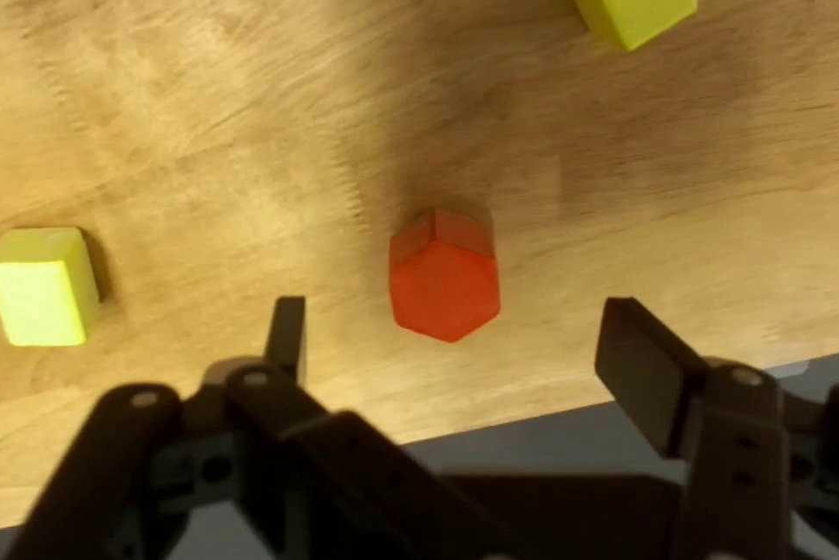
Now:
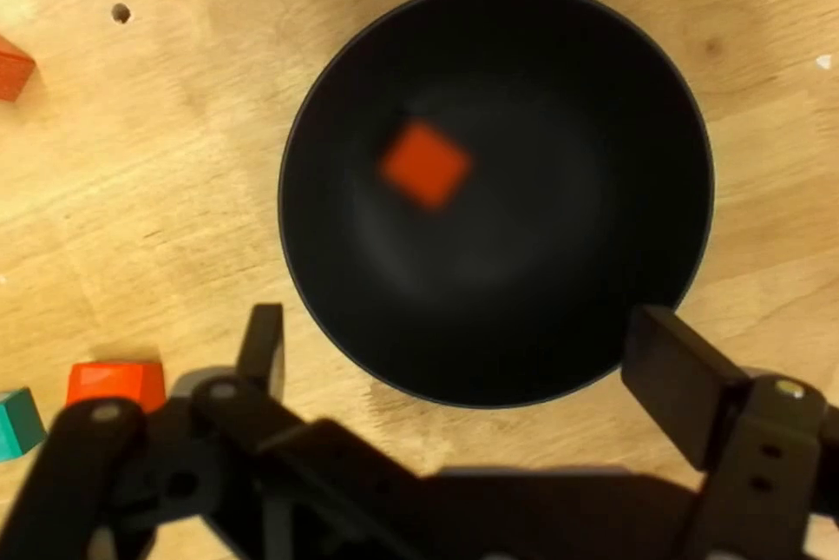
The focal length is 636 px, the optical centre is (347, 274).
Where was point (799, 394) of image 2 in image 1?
on the gripper
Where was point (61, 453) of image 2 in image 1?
on the gripper
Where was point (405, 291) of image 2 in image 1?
out of view
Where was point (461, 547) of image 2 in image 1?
on the gripper
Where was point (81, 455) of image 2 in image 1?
on the gripper
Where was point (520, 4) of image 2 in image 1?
out of view
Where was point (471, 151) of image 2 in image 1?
out of view
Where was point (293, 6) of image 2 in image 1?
out of view
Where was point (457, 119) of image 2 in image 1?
out of view
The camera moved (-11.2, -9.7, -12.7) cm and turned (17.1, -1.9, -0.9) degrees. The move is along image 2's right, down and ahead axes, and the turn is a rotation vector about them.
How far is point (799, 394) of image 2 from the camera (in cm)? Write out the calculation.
In image 1: it moves with the camera, so can't triangulate
Depth by eye ≈ 11.4 cm
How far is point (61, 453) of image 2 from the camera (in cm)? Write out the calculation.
In image 1: it moves with the camera, so can't triangulate
Depth by eye ≈ 9.5 cm
